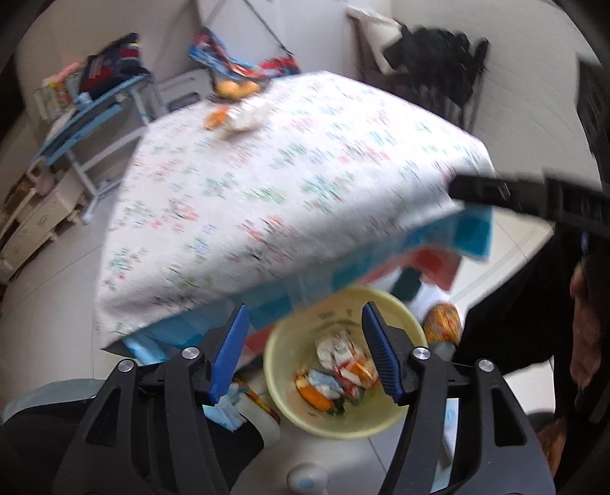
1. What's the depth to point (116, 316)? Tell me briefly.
Maybe 0.156 m.
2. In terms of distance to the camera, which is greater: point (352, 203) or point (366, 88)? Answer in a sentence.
Point (366, 88) is the more distant one.
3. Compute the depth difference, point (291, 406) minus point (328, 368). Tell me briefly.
-0.165 m.
